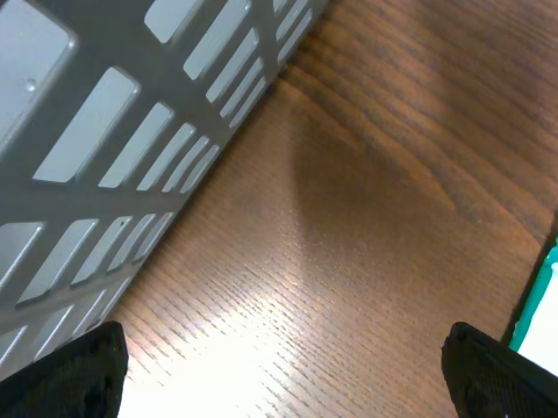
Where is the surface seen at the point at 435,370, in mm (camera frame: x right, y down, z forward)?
(83, 86, 197)

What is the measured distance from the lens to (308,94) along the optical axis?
8.51 inches

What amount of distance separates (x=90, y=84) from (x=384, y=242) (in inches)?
6.40

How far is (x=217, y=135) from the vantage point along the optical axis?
174mm

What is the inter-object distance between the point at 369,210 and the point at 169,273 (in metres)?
0.120

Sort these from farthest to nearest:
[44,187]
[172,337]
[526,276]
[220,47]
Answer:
1. [172,337]
2. [526,276]
3. [220,47]
4. [44,187]

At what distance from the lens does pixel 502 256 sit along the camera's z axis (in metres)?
0.197

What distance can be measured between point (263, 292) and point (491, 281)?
12.2 cm

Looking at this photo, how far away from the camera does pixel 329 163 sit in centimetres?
21.2

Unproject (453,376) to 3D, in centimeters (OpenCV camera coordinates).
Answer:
(4.2, 4.1, 9.0)

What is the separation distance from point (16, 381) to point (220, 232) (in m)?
0.155

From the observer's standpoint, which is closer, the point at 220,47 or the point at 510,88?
the point at 220,47

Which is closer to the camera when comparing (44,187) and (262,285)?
(44,187)

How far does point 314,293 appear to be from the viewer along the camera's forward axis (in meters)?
0.208

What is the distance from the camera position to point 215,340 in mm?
214

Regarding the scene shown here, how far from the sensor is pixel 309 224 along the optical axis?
0.211 meters

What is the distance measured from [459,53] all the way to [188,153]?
0.159 m

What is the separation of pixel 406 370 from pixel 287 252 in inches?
3.52

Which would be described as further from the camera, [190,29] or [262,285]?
[262,285]

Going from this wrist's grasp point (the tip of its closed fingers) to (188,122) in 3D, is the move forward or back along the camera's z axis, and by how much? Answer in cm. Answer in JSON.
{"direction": "forward", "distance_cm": 4.7}

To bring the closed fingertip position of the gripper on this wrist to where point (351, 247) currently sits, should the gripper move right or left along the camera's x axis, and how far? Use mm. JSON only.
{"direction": "right", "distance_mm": 40}

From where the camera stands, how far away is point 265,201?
0.706ft

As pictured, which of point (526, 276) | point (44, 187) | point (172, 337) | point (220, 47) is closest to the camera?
point (44, 187)

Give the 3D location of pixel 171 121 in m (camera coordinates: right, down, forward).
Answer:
(-0.037, -0.030, 0.130)

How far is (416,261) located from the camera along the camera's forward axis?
0.202 metres

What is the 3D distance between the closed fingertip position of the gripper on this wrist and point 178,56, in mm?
85

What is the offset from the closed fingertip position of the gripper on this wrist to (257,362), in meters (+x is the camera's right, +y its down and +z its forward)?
(-0.012, 0.052, 0.115)
